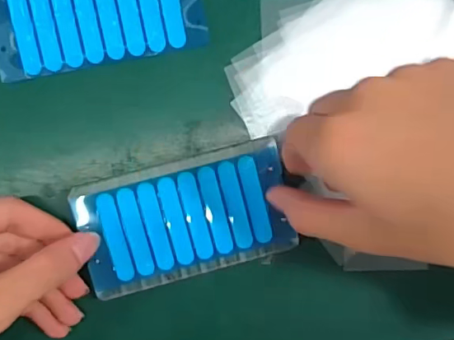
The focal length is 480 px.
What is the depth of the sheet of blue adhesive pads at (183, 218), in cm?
27.7
